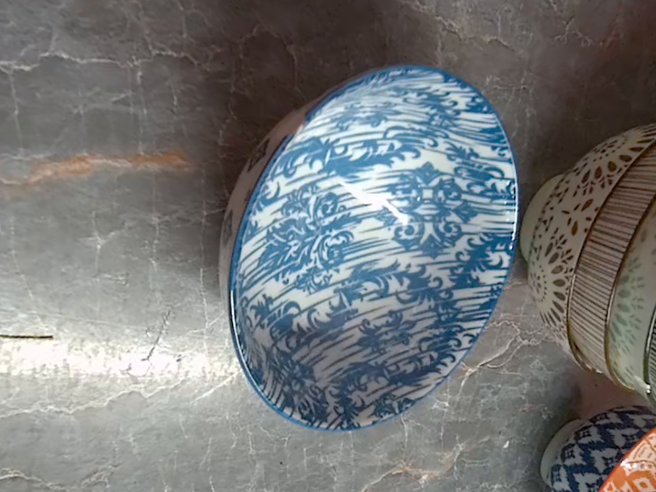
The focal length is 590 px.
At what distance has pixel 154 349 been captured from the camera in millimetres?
223

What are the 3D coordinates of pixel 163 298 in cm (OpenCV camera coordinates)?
(-6.3, 1.9, 22.0)

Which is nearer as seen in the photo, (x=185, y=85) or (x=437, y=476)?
(x=185, y=85)

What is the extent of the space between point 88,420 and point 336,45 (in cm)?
16.3

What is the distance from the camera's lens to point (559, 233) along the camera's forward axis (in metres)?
0.268

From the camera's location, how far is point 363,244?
0.823ft

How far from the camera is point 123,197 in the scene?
202 millimetres

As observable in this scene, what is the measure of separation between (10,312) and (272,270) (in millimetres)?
94

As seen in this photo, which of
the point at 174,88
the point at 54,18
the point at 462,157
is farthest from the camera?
the point at 462,157

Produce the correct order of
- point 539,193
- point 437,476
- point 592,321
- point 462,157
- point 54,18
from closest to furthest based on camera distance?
1. point 54,18
2. point 462,157
3. point 592,321
4. point 539,193
5. point 437,476

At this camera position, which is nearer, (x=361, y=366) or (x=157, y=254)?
(x=157, y=254)

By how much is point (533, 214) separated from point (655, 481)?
0.775 ft

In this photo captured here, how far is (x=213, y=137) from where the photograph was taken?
215mm

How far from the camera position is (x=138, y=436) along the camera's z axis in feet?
0.749

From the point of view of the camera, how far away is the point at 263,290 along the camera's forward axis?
22.5 centimetres

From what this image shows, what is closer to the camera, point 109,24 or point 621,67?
point 109,24

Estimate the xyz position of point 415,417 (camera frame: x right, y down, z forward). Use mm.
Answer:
(47, 89, 320)

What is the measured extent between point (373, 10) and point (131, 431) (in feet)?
0.589

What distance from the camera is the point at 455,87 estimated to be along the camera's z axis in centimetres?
19.5

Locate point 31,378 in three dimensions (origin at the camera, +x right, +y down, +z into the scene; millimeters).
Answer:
(-107, 45, 199)

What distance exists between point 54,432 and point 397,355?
136 millimetres

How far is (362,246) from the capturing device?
0.823 feet

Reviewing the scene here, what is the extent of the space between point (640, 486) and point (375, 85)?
373mm
